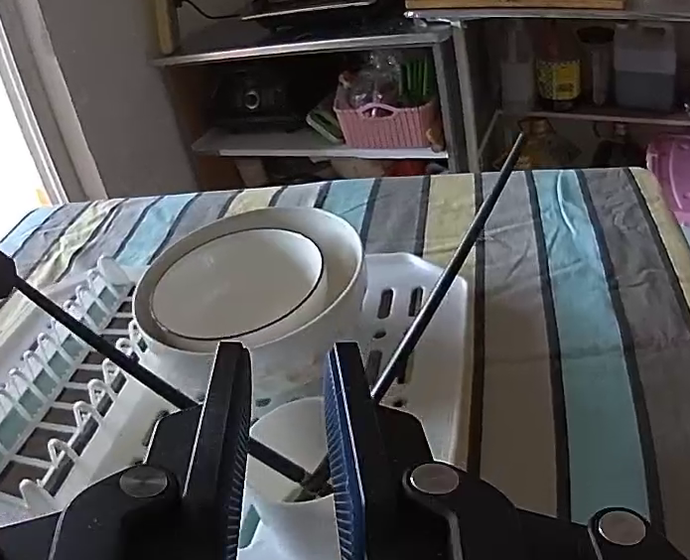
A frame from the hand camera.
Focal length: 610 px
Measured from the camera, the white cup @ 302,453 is 30.3 centimeters away.
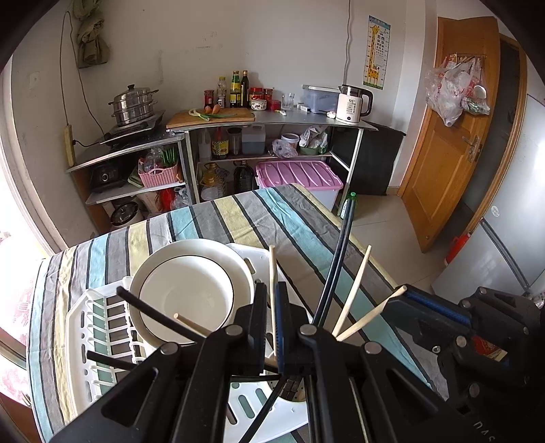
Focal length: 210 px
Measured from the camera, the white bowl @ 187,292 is 24.4 centimeters away.
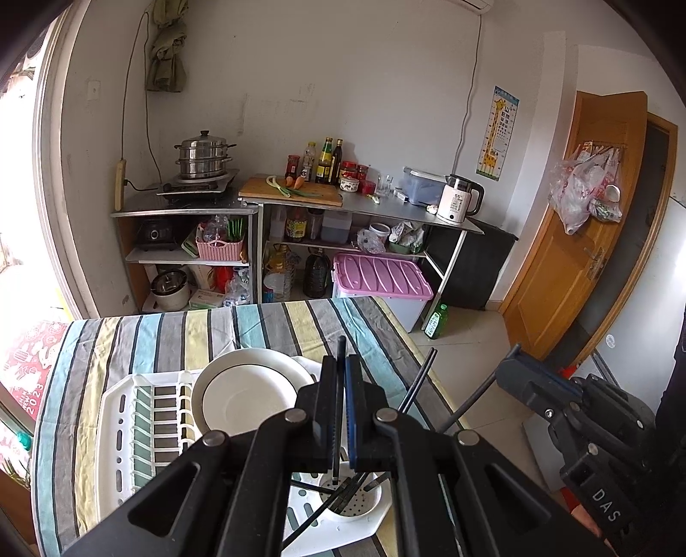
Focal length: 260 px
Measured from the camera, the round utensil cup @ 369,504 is 22.3 centimeters away.
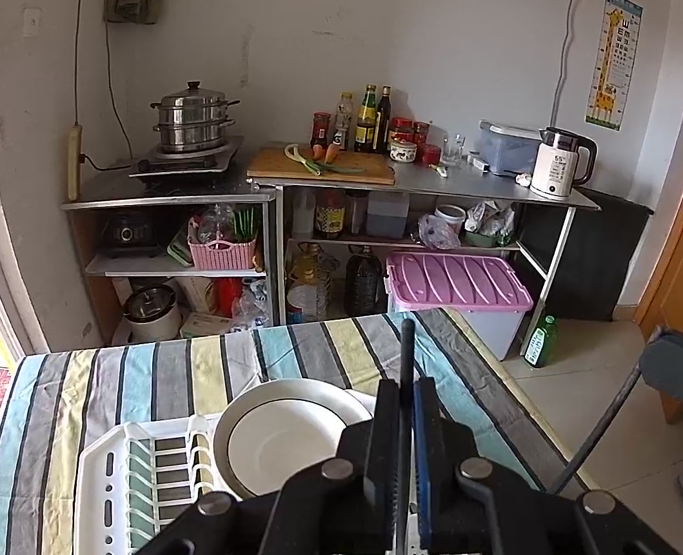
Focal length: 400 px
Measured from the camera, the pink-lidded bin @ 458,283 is 146.0 centimeters away.
